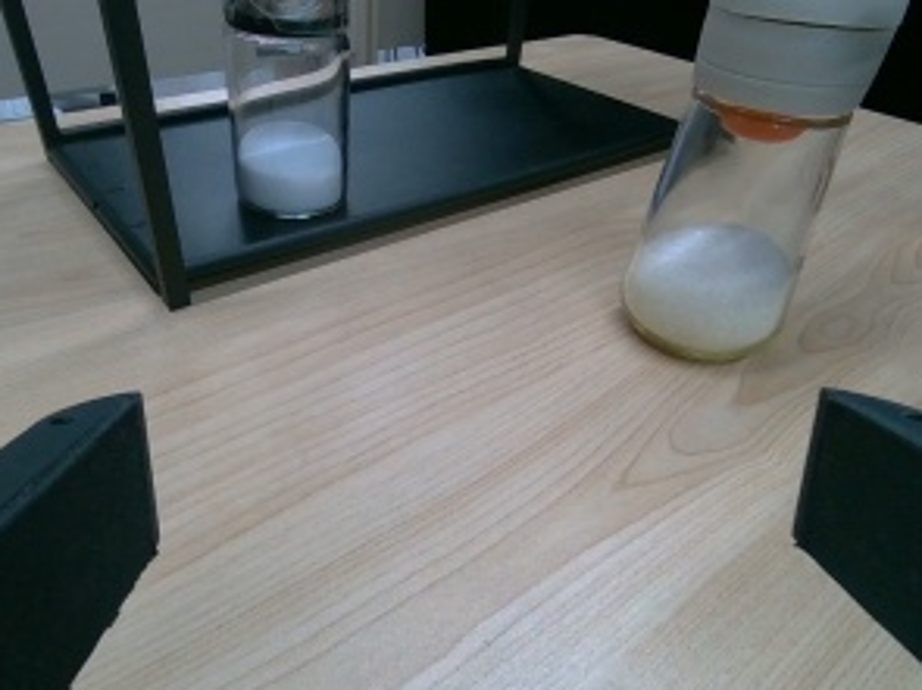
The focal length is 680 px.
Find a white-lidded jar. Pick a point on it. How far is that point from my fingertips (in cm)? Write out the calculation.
Where the fingertips would meet: pixel (461, 420), depth ≈ 11.4 cm
White-lidded jar: pixel (726, 235), depth ≈ 25.9 cm
Forward = object depth − fingertip depth = 25.9 − 11.4 = 14.5 cm
Right of the fingertips ≈ 11.4 cm
Down from the fingertips ≈ -6.1 cm
Total distance = √(forward² + right² + down²) = √(14.5² + 11.4² + (-6.1)²) = 19.4 cm
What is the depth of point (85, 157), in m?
0.411
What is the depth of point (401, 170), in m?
0.413
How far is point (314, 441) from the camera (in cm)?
24.1
